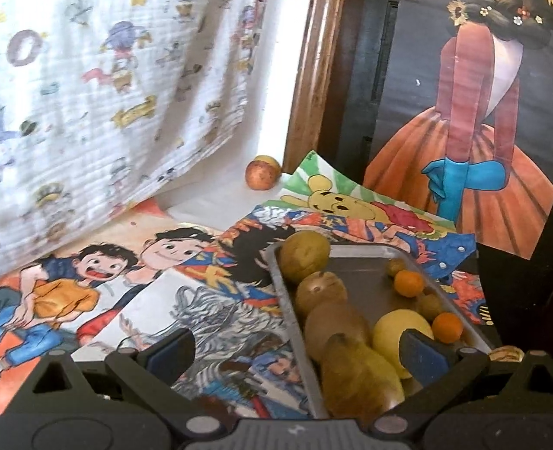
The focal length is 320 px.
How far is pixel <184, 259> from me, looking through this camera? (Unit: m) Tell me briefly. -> From the lens, pixel <184, 259> is about 0.372 meters away.
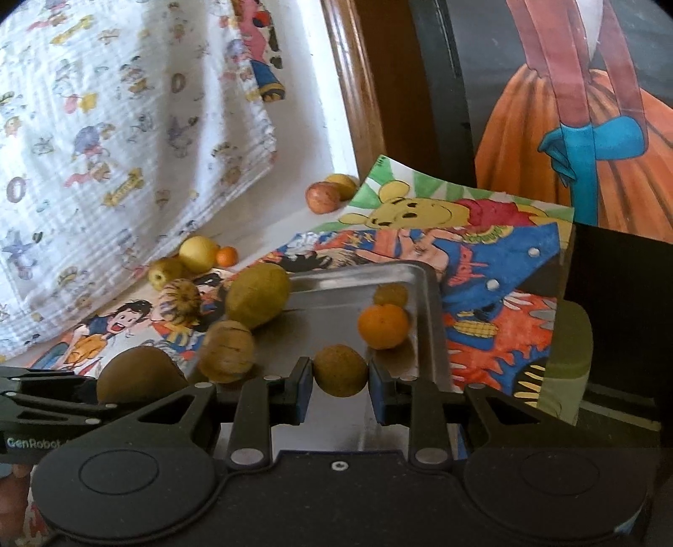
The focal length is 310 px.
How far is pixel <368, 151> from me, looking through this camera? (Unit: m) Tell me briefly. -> From the lens, pixel <368, 151> is about 0.576 meters away.
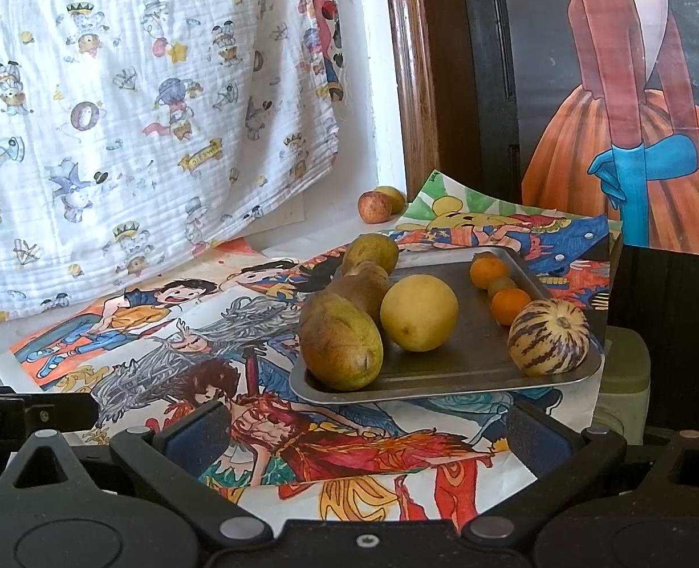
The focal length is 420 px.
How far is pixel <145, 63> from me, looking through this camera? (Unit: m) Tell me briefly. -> From the lens, pixel <145, 63> is about 0.435 meters away.
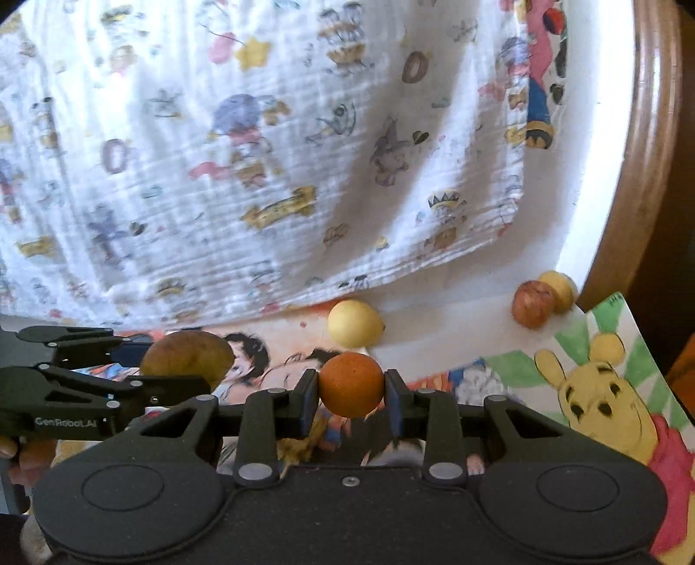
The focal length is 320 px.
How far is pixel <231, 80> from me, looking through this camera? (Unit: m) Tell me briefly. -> From the lens, pixel <231, 80> is about 0.209 meters away.
